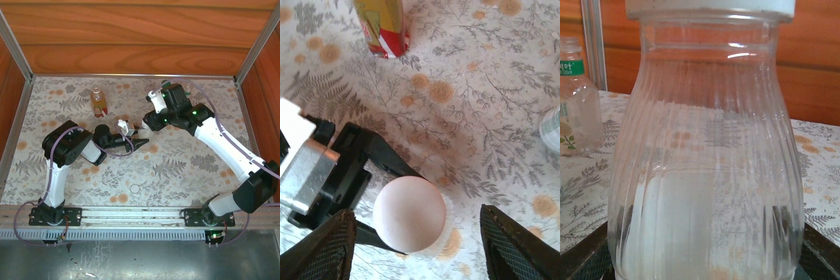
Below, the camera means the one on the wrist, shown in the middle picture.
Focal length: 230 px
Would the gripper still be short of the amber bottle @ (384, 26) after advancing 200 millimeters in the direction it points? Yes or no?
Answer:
yes
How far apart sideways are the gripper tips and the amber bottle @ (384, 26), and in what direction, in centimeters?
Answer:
4 left
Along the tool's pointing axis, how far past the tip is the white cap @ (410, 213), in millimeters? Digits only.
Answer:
20
